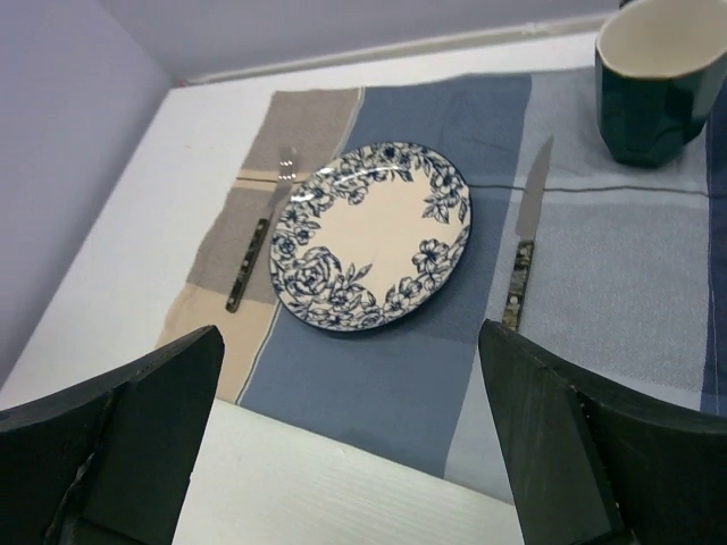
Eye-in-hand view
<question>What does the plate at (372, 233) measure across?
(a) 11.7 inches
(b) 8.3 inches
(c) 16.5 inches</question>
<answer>b</answer>
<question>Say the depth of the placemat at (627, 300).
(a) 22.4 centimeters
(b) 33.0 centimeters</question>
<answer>b</answer>
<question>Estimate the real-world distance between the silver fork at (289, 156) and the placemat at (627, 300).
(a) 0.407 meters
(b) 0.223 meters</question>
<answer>a</answer>
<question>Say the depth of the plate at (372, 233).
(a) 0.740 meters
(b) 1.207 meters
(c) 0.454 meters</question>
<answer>c</answer>
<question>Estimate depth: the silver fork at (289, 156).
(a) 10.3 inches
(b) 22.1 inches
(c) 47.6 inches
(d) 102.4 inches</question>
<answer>b</answer>
